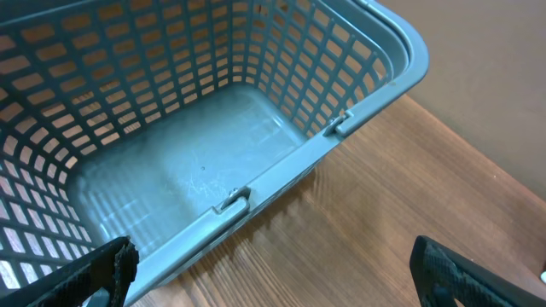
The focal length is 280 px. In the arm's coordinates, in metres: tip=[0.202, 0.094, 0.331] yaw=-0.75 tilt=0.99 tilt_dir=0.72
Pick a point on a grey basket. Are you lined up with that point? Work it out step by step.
Grey basket: at (181, 102)
Spot straight below the gripper: (236, 299)
Gap right in the image ≈ -0.118 m
Gap up in the image ≈ 0.301 m
Image right, in the arm's axes = (cos(yaw), sin(yaw)) = (cos(-0.75), sin(-0.75)) = (0.732, -0.682)
Image up, in the arm's axes = (-sin(yaw), cos(yaw)) = (0.682, 0.732)
Move = gap right · image right + gap up · image up = -0.118 · (0.732, -0.682) + 0.301 · (0.682, 0.732) = (0.119, 0.301) m
Goal = tip + move = (0.202, 0.094) + (0.119, 0.301) = (0.321, 0.395) m
Length of the move = √(0.119² + 0.301²) = 0.324 m
Lined up (within 0.02 m)? 0.324 ≥ 0.02, so no
